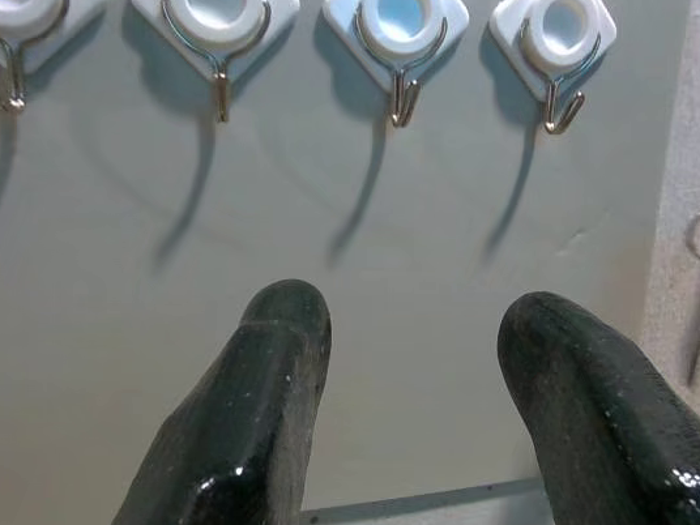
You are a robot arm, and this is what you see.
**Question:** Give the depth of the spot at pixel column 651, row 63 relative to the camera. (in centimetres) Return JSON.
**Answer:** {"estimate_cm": 20.8}

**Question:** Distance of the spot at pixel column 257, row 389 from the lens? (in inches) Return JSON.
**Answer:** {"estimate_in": 2.5}

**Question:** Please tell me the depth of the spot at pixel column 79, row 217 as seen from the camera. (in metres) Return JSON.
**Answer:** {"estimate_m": 0.182}

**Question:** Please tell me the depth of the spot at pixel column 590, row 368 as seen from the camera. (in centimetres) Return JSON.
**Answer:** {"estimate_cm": 6.9}

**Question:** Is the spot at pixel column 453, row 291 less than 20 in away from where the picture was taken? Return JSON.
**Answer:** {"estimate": true}

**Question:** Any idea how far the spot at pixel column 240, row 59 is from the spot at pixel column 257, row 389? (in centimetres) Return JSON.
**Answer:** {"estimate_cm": 14.3}

